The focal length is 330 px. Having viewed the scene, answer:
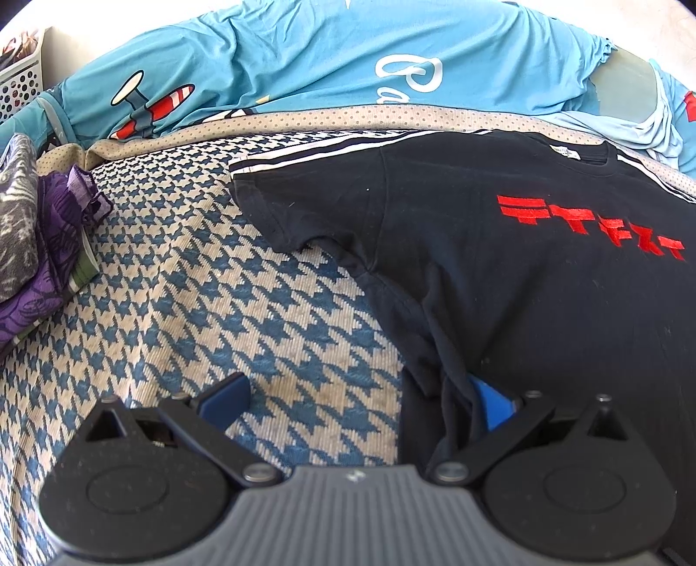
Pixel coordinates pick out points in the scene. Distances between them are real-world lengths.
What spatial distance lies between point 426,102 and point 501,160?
134 mm

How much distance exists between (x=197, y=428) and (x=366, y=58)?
0.390 meters

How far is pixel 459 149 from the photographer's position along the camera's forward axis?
0.842ft

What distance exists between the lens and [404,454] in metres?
0.130

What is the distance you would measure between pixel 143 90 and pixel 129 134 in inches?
2.74

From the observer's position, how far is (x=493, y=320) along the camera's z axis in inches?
6.28

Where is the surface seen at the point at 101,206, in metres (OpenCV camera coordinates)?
(-0.246, -0.090, 0.233)

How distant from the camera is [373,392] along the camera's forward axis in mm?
153

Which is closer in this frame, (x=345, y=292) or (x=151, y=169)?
(x=345, y=292)

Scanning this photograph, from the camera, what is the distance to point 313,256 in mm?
208

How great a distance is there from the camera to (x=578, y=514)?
4.1 centimetres

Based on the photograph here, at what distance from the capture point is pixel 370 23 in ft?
0.895

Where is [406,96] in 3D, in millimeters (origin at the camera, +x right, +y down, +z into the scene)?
(58, -236, 319)

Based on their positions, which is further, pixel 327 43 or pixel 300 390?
pixel 327 43

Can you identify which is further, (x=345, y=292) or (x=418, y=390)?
(x=345, y=292)

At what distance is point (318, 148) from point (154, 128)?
28.0 cm

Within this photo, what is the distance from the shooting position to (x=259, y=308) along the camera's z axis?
184 mm
